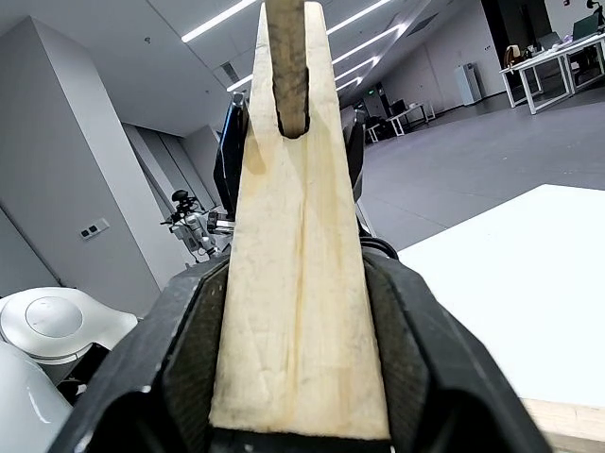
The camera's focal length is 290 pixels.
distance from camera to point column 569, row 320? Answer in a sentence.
The camera is separated from point column 569, row 320 by 33.9 centimetres.
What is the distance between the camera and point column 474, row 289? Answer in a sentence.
Point column 474, row 289 lies at roughly 46.8 centimetres from the camera.
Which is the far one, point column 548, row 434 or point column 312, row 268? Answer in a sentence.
Of the pair point column 548, row 434 and point column 312, row 268, the one farther out is point column 548, row 434.
